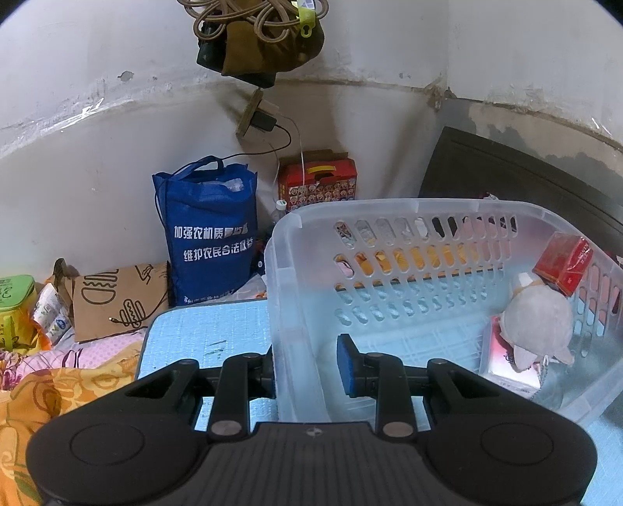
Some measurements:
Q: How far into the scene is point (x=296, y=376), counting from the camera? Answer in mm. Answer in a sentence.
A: It's about 107mm away.
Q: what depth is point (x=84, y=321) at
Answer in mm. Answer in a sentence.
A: Point (x=84, y=321) sits about 616mm away.
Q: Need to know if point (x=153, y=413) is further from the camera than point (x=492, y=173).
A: No
